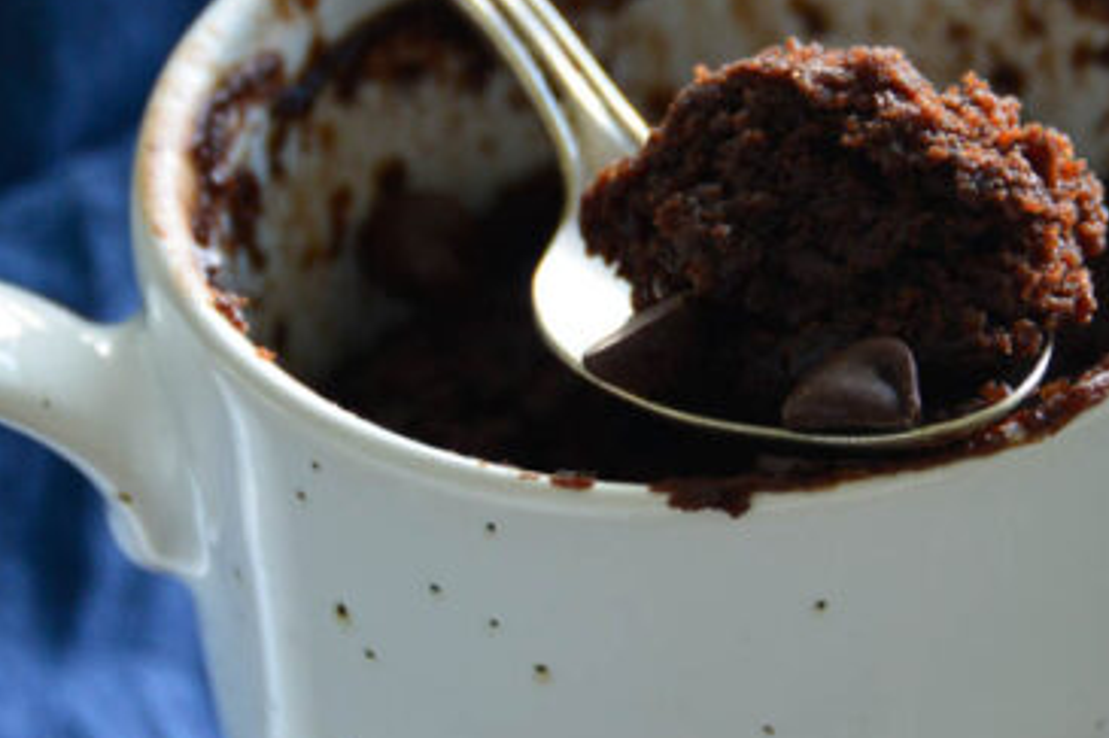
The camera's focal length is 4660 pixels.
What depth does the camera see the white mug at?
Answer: 32.0 cm
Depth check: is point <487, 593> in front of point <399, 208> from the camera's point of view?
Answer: yep
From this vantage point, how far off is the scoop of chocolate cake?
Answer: 32.9 cm
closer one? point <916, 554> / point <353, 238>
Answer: point <916, 554>
